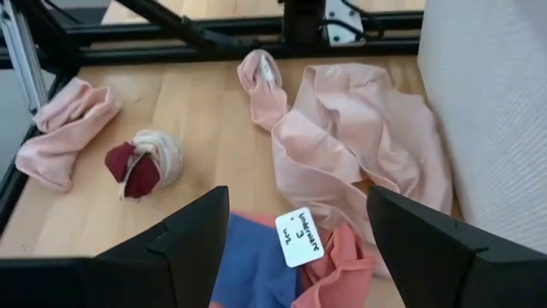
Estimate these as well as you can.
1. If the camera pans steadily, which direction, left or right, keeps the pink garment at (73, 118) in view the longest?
Left
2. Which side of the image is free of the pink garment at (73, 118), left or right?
Right
